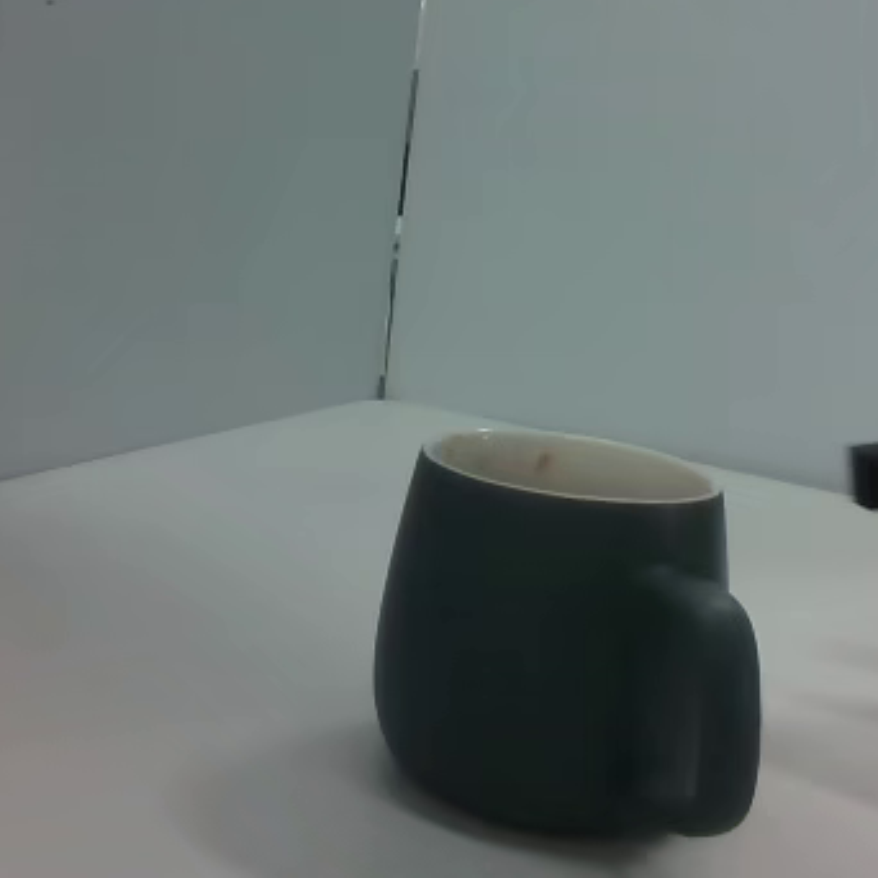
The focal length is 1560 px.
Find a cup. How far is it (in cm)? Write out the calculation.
Location: (566, 648)
Edges: (378, 634), (753, 634)
Apparent size = 753 - 378 = 375 px
True size: about 10.0 cm
Depth = focal length * true size / apparent size = 1560 * 10.0 / 375 = 41.6 cm
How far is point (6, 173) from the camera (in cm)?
64.3
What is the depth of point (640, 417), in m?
0.890
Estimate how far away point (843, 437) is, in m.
0.836
